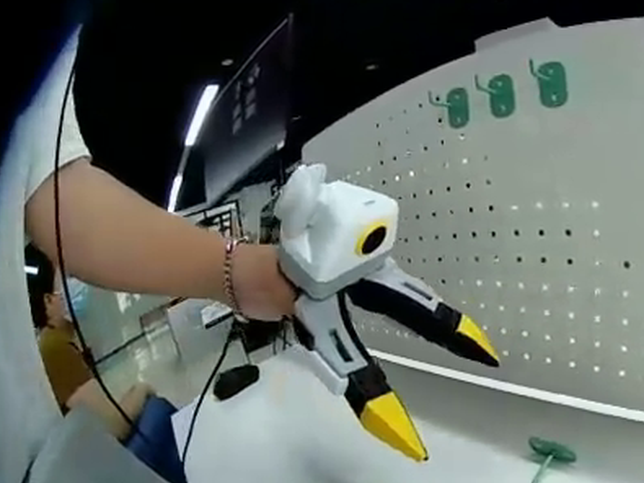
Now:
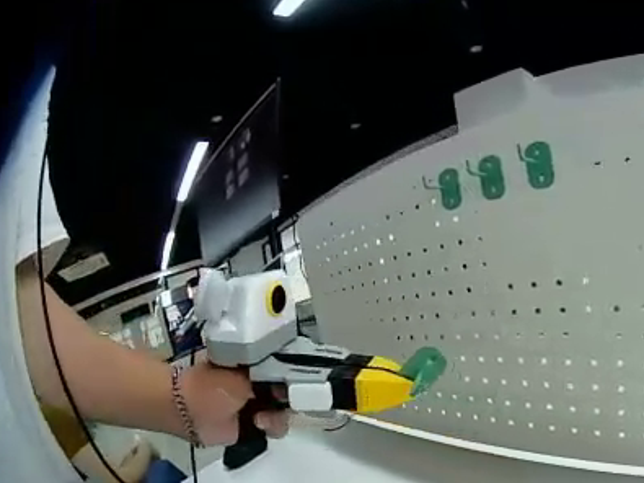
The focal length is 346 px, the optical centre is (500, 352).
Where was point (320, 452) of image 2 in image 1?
[311, 381]
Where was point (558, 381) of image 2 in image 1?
[559, 309]
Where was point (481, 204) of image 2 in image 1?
[489, 123]
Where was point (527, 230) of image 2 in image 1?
[535, 149]
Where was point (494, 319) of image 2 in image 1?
[495, 240]
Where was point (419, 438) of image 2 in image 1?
[412, 367]
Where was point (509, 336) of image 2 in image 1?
[509, 259]
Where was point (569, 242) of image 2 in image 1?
[580, 162]
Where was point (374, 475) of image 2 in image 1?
hidden
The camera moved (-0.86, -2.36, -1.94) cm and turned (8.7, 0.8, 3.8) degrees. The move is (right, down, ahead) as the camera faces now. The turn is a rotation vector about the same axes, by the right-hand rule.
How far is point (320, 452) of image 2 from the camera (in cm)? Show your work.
Same point in image 1: (311, 381)
Lens distortion: too large to triangulate
Depth ~ 47.9 cm
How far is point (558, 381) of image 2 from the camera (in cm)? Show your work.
Same point in image 1: (559, 309)
Lens distortion: small
Corrected for the turn = (559, 309) rotated by (-8.7, -0.8, -3.8) degrees = (552, 358)
Disparity in y = 358 - 381 = -23 px
Pixels from centre = 358 - 352 = 6 px
Depth = (focal length * move down - pixels from centre * move ahead) / disparity = (346 * (-2.36) - 6 * (-1.94)) / (-23) = (-816.56 - (-11.64)) / (-23) = -804.92 / (-23) = 35.0 cm
